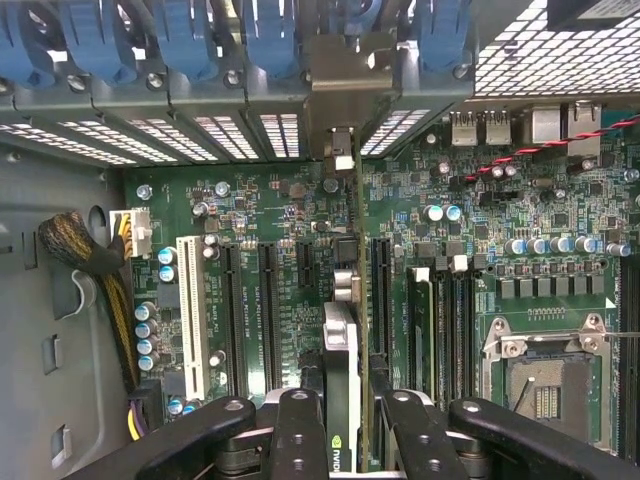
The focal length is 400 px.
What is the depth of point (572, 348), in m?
0.223
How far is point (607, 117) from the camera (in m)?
0.205
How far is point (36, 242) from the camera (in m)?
0.150
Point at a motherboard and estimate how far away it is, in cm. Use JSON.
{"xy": [494, 270], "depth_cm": 22.0}
